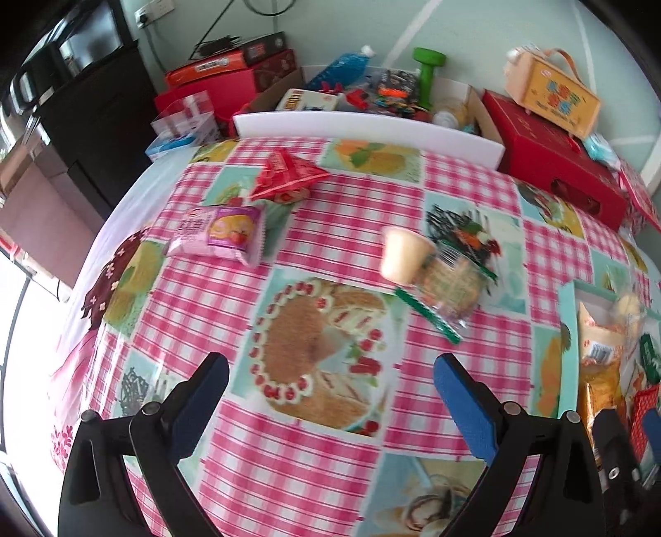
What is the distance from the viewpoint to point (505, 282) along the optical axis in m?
0.21

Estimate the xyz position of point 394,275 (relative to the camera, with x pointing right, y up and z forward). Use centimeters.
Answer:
(5.1, 0.7, 19.6)

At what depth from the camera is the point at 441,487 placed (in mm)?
133

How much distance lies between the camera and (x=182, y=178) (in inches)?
11.82

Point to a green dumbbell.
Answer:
(428, 72)

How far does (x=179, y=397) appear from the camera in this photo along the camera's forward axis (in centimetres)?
7.1

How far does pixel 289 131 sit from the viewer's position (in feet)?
1.09

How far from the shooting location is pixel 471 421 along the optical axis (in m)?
0.07

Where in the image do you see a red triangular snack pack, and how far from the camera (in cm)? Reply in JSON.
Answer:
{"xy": [287, 176], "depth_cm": 21.5}

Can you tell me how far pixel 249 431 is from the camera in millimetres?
165

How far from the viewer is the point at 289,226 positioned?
0.818 ft

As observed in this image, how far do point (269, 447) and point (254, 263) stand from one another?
0.15 m

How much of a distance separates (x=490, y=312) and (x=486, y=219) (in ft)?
0.35

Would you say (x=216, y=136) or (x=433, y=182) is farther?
(x=216, y=136)

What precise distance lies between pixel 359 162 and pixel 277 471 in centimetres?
32.0

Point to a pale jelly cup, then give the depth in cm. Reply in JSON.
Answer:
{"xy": [403, 256], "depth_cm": 19.2}

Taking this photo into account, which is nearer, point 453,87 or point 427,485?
point 427,485

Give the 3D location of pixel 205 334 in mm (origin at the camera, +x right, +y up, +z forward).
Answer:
(-110, -45, 203)

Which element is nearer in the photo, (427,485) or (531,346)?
(427,485)

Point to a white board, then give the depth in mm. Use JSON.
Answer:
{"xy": [364, 128], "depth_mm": 301}

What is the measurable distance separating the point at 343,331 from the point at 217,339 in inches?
4.26

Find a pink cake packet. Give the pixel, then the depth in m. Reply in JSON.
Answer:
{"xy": [219, 234], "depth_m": 0.210}
